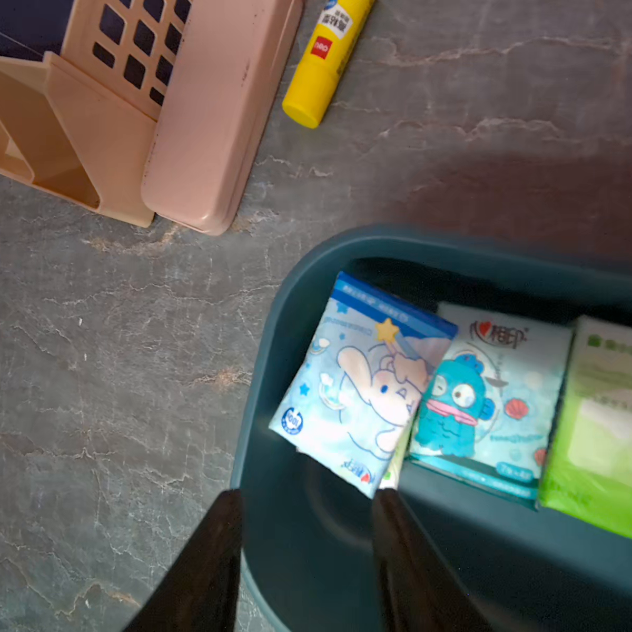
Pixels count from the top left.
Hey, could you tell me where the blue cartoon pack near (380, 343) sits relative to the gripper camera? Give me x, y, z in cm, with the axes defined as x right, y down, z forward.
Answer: [3.2, 1.3, 14.3]
